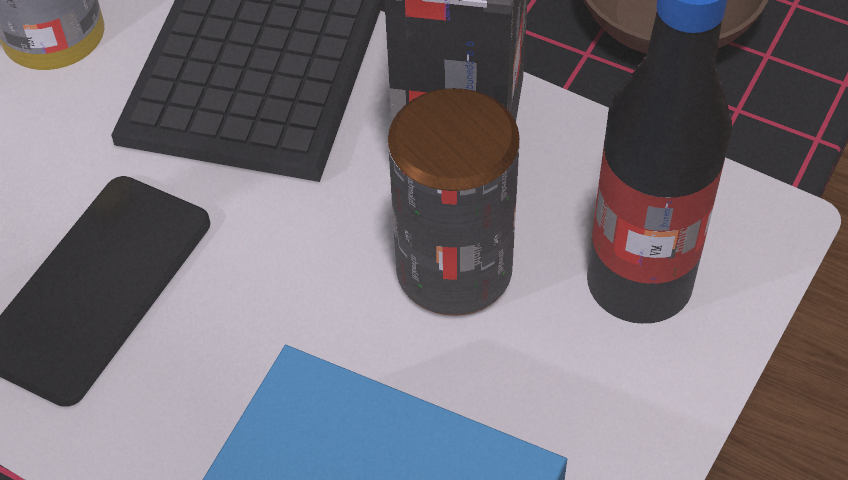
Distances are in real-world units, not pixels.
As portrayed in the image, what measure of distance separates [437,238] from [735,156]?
224mm

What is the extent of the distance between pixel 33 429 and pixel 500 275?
263mm

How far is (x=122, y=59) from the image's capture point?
35.73 inches

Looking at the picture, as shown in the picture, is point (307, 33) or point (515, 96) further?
point (307, 33)

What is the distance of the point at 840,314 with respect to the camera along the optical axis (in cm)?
178.4

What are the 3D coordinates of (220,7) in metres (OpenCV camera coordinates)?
(-0.130, -0.149, 0.909)

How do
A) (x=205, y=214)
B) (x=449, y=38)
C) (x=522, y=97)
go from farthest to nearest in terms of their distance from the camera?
(x=522, y=97) > (x=205, y=214) > (x=449, y=38)

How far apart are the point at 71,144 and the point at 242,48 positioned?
121 millimetres

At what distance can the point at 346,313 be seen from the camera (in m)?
0.792

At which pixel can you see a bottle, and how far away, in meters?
[661,168], 0.674 meters

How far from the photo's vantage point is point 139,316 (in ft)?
2.582

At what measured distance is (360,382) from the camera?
68.8cm

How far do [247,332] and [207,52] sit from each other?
19.9 cm

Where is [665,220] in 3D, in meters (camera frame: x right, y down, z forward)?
(0.120, -0.010, 0.706)

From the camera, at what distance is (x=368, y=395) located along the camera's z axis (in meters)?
0.684

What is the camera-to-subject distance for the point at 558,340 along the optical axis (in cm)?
77.9

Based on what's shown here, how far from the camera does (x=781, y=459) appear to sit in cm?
166.9

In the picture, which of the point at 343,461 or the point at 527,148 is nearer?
the point at 343,461
